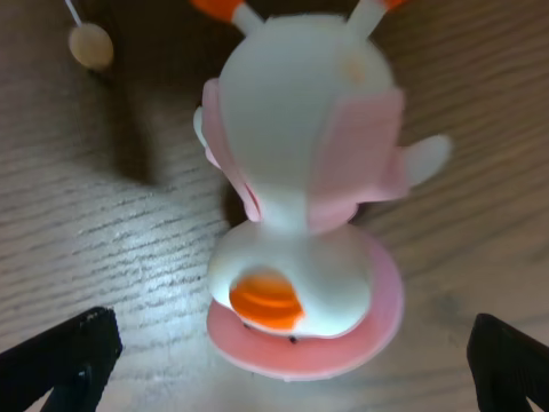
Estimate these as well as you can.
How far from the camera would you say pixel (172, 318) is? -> From the lens, pixel (172, 318) is about 154 millimetres away.
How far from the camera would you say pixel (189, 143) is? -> From the lens, pixel (189, 143) is about 130 millimetres away.
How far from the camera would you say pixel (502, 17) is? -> From the lens, pixel (502, 17) is about 130 millimetres away.
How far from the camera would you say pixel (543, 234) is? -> From the lens, pixel (543, 234) is about 168 millimetres away.
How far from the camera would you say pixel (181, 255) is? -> From the lens, pixel (181, 255) is about 144 millimetres away.
